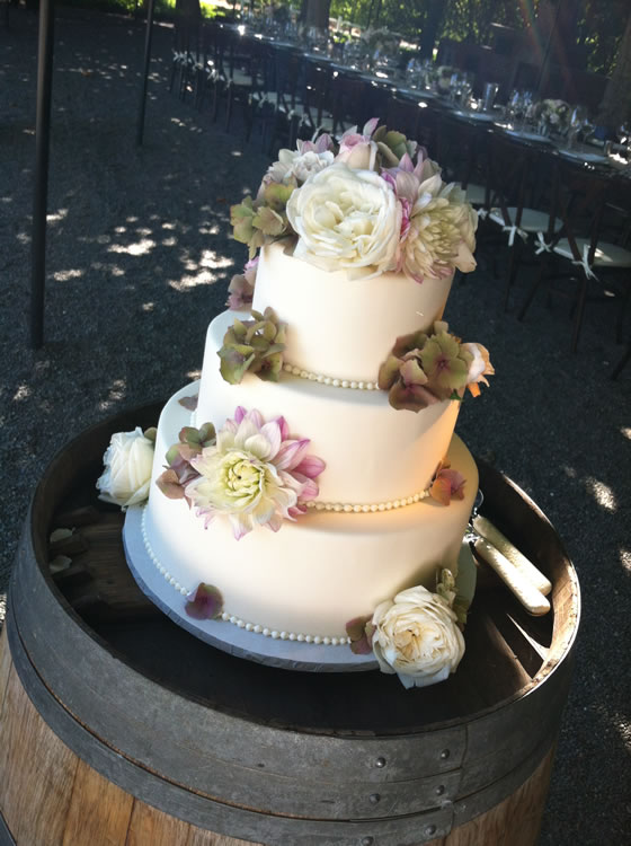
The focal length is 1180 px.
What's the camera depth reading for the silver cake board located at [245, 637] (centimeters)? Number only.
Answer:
107
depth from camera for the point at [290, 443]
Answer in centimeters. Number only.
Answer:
102
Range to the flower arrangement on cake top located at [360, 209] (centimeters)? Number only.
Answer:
95
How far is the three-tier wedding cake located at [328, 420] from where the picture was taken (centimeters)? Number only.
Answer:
103
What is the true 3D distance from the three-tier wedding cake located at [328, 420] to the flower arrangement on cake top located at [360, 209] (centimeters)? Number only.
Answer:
19
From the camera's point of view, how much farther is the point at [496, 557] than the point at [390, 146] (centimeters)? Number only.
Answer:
17
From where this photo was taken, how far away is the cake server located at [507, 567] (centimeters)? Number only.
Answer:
121
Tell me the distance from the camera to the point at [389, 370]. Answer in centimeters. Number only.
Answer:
104
